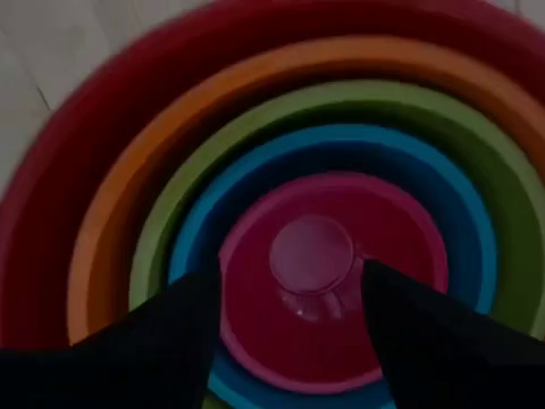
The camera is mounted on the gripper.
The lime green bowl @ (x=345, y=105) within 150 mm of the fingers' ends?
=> Yes.
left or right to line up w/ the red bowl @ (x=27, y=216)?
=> Relative to the gripper, the red bowl @ (x=27, y=216) is on the left.
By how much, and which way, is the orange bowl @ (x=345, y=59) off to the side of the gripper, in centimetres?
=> To be in line with the orange bowl @ (x=345, y=59), the fingertips should slide 2 cm to the right.
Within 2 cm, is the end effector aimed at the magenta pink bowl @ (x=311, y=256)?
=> No.
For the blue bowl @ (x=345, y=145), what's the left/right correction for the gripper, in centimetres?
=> The left-right offset of the blue bowl @ (x=345, y=145) with respect to the end effector is 3 cm to the right.
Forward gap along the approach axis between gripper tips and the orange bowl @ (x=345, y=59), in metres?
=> The approach depth from the fingertips to the orange bowl @ (x=345, y=59) is about 0.04 m.
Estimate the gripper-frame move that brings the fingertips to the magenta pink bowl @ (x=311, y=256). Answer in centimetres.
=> Using the gripper's own axes, the move from the fingertips to the magenta pink bowl @ (x=311, y=256) is 2 cm to the right, 4 cm down and 8 cm forward.
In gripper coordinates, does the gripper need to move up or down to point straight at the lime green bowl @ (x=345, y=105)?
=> In the end effector's frame, the vertical direction toward the lime green bowl @ (x=345, y=105) is up.
